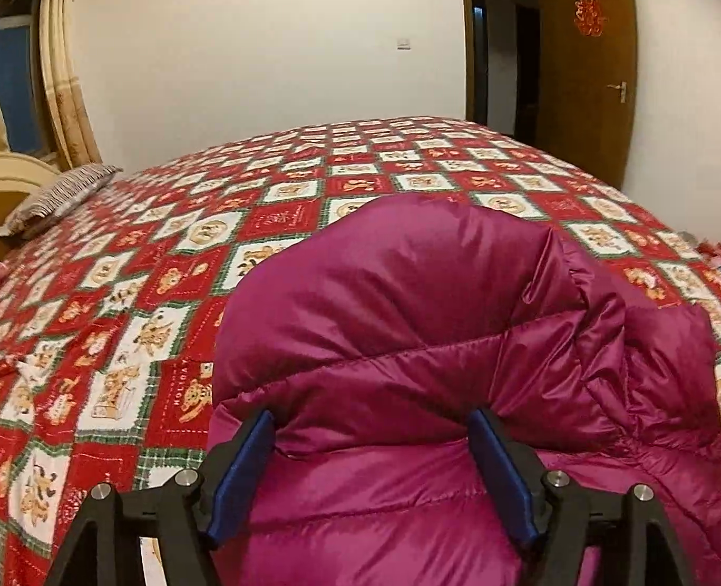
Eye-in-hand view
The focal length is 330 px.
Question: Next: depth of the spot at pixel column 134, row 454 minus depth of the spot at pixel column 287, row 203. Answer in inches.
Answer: -10.3 inches

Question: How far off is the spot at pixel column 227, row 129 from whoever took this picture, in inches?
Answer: 67.2 inches

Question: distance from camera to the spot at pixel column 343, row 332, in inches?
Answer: 4.2 inches

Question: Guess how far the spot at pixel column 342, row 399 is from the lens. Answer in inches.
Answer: 4.1 inches

